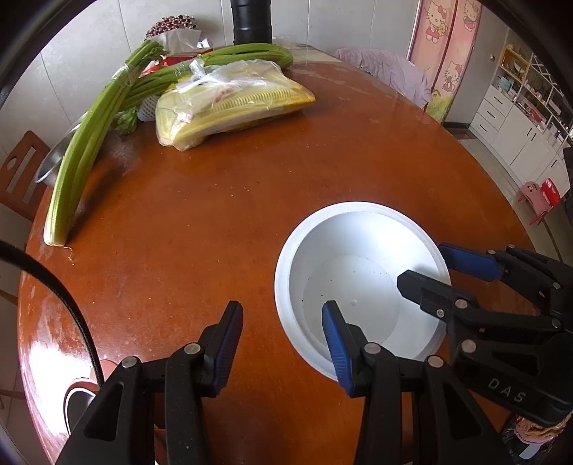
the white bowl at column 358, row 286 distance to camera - 0.155 metres
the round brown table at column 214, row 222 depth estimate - 0.191 metres
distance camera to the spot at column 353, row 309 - 0.149 metres
